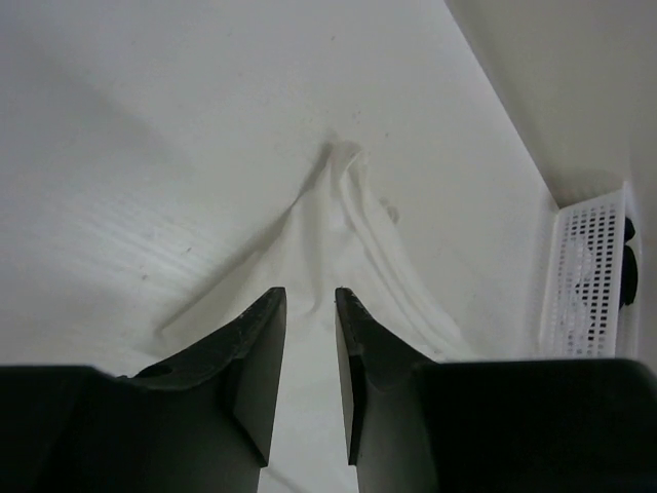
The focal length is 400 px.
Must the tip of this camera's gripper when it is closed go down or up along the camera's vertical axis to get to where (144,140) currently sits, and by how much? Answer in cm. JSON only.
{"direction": "up", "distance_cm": 7.5}

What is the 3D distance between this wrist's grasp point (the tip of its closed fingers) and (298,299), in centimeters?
13.1

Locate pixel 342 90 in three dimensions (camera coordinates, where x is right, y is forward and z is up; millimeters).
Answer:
(17, 312, 126)

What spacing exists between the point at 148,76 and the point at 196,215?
0.076 metres

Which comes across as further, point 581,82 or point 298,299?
point 581,82

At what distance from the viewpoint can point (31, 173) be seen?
172 millimetres

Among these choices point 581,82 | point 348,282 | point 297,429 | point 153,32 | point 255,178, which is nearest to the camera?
point 153,32

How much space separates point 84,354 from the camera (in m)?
0.186

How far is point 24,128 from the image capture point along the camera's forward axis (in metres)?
0.170

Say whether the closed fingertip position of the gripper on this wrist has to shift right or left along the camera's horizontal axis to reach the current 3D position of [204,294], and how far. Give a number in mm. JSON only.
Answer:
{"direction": "left", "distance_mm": 62}

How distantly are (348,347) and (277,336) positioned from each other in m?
0.052

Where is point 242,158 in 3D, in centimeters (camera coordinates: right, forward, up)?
(-4.8, 24.8, 5.8)

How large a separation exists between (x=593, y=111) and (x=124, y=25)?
22.79 inches

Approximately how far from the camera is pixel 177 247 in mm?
218

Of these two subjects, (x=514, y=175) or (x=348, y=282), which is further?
(x=514, y=175)

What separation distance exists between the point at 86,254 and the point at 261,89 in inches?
5.75

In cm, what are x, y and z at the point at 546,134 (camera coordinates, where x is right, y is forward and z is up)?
(34.0, 59.8, 17.8)

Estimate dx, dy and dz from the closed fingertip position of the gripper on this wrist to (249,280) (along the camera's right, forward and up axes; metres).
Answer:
(-0.040, 0.102, -0.001)

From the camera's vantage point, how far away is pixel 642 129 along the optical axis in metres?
0.537

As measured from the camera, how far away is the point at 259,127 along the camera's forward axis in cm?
25.6

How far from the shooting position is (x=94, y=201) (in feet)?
0.622

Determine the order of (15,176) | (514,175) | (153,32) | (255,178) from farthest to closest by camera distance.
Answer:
(514,175) > (255,178) > (153,32) > (15,176)

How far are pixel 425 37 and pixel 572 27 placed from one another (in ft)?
0.592

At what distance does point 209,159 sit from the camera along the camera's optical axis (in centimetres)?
23.2

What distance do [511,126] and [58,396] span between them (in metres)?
0.636

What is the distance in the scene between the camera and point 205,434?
57mm

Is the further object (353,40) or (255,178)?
(353,40)
